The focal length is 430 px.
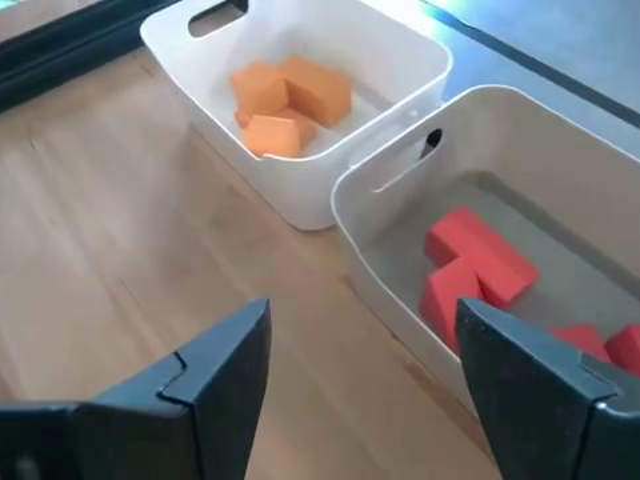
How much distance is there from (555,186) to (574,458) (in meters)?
0.238

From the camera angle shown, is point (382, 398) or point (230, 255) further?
point (230, 255)

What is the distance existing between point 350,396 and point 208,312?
0.104 meters

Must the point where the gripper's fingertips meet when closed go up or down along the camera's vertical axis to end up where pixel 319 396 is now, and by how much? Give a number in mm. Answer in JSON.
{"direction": "down", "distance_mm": 72}

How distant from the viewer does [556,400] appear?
0.066 m

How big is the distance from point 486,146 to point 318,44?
0.188 metres

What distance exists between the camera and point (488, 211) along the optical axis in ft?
0.975

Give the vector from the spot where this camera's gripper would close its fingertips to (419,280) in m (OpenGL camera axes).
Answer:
(0.053, -0.008, -0.176)

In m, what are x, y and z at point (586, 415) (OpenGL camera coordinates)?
(0.038, -0.025, -0.060)

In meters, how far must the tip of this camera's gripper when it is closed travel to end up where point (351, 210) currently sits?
0.140

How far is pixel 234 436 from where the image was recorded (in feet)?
0.255

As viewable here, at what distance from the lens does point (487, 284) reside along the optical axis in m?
0.240

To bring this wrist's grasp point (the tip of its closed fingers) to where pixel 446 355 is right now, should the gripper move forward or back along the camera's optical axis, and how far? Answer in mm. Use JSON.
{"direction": "forward", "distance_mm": 95}

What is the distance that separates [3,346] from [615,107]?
1.620 ft

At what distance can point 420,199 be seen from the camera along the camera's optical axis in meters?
0.294

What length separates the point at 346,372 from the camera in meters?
0.256

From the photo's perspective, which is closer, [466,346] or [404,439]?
[466,346]

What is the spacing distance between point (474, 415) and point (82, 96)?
1.389 feet

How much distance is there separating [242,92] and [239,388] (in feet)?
0.967

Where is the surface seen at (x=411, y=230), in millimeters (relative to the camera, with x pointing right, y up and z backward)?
(62, 7, -294)

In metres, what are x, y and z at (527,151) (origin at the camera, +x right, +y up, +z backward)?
(0.129, 0.055, -0.267)

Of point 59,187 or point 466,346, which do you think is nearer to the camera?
point 466,346

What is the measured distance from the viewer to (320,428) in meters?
0.240

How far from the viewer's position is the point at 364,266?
22.4 centimetres

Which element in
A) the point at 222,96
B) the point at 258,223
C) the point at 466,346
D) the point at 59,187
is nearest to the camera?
the point at 466,346

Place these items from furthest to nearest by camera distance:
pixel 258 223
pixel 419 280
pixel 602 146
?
pixel 258 223 > pixel 419 280 > pixel 602 146

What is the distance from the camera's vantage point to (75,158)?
0.363 metres
